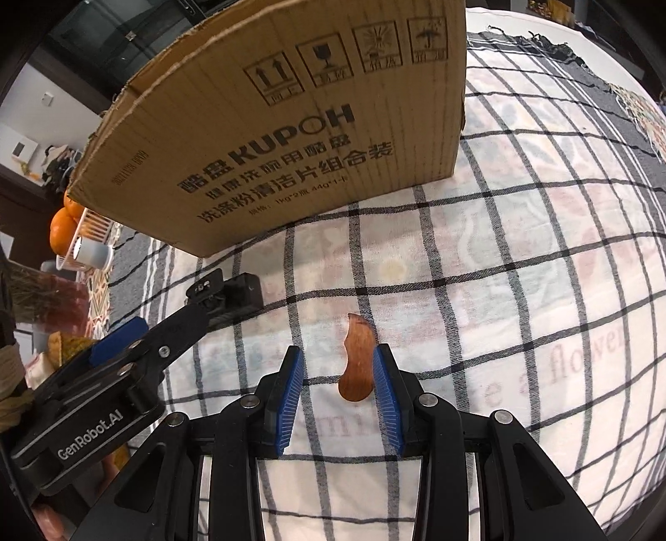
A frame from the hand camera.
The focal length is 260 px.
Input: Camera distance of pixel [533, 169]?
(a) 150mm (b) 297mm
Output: a
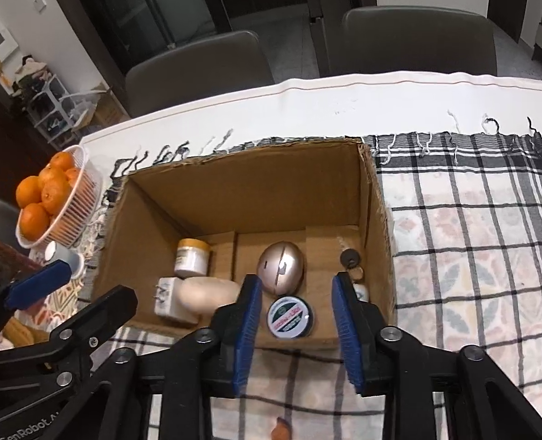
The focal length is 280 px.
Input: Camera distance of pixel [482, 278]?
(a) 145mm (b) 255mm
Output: b
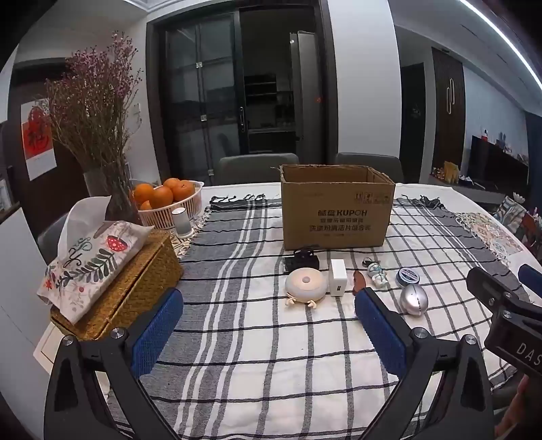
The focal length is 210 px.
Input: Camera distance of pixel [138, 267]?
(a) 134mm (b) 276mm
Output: b
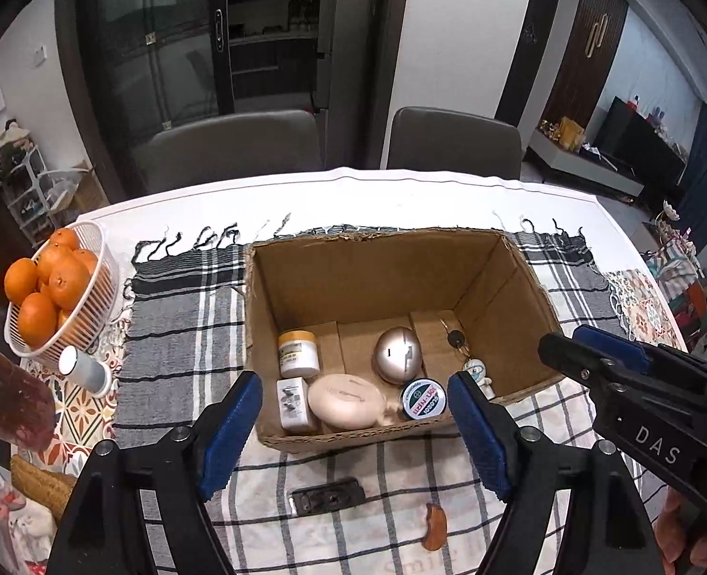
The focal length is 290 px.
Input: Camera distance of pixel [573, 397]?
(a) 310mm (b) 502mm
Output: a
